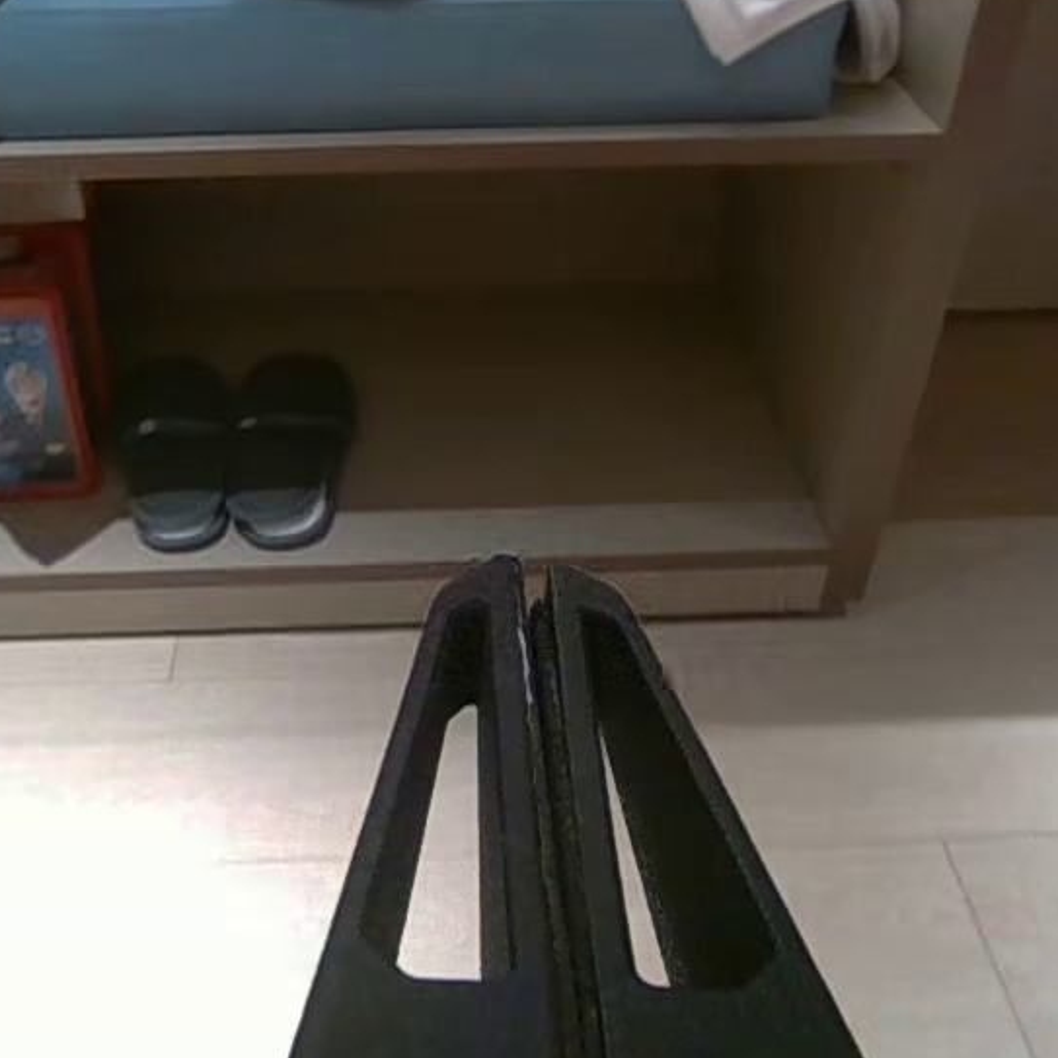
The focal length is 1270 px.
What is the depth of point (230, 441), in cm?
114.6
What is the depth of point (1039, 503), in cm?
125.3
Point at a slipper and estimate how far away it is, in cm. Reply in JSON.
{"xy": [297, 396], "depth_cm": 120.7}
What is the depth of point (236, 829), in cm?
96.3
